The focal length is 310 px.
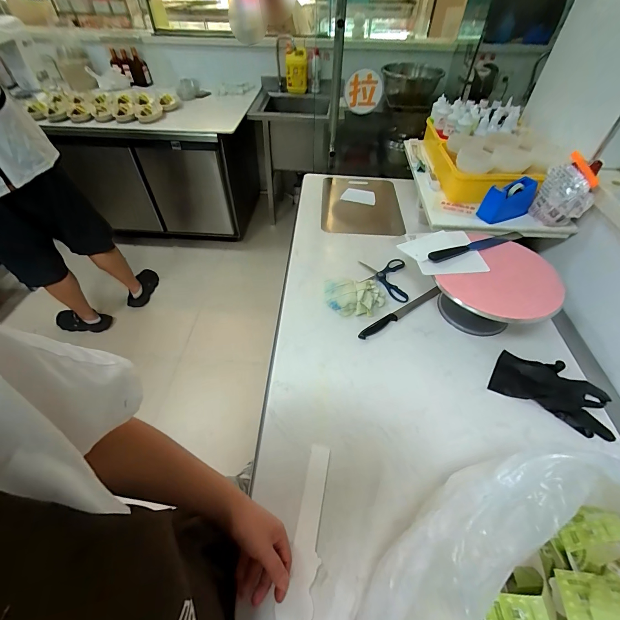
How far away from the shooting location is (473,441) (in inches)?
24.31

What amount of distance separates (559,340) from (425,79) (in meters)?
1.866

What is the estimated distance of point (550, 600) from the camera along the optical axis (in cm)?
33.7

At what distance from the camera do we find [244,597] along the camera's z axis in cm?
42.2

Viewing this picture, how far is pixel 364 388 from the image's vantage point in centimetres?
67.6

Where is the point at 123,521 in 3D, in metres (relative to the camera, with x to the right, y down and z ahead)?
(-0.134, 0.152, 0.221)

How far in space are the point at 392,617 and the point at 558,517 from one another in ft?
0.671

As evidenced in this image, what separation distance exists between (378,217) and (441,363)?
665 mm

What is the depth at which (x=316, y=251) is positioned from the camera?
1040 mm

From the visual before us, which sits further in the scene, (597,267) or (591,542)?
(597,267)

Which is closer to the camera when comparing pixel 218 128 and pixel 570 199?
pixel 570 199

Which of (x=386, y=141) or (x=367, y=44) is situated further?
(x=386, y=141)

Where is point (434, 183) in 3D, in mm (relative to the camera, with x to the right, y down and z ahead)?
(390, -395, 963)

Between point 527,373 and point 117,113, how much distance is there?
2.469m

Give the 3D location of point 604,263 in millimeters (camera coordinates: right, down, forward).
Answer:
(713, -114, 746)

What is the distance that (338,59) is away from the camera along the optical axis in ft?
3.552

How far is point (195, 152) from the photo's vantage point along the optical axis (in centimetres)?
189.5

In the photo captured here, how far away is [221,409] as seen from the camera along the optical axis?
2117 mm

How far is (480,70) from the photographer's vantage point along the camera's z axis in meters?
1.837

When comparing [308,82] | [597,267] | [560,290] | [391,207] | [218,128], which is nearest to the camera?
[560,290]

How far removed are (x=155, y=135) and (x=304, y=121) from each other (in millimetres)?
912

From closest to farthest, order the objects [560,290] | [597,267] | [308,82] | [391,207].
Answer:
[560,290]
[597,267]
[391,207]
[308,82]

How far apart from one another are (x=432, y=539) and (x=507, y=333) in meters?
0.592
